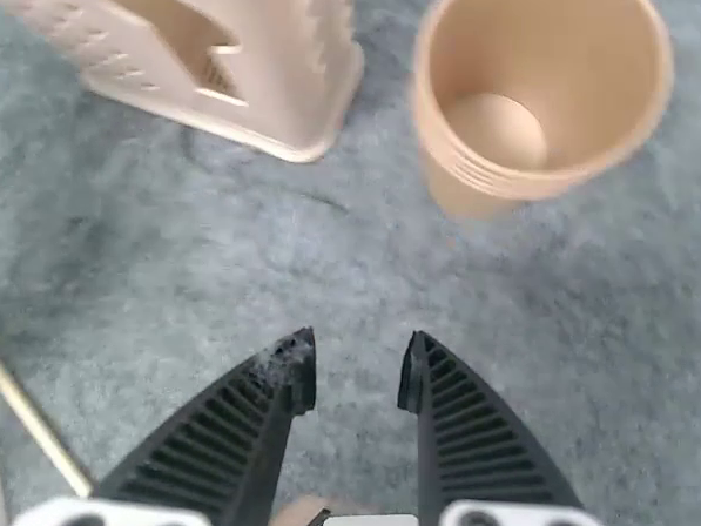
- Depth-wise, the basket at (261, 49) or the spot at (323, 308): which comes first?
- The basket at (261, 49).
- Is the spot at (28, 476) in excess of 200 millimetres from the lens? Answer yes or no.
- Yes.
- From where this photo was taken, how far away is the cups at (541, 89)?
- 233 millimetres.
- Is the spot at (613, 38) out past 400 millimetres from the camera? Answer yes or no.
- No.
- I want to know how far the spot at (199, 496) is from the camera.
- 82 millimetres.
